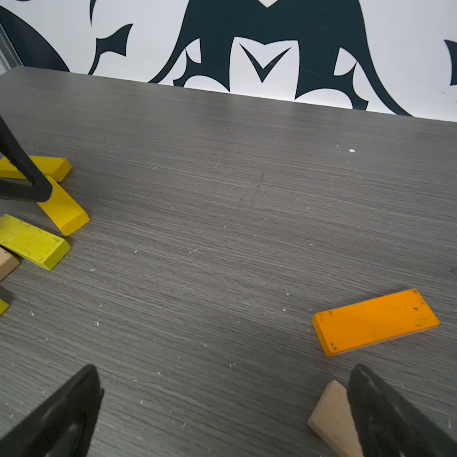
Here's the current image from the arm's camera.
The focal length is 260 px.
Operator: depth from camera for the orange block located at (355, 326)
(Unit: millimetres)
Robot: About 190 mm
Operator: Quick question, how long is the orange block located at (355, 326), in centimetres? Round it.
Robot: About 9 cm
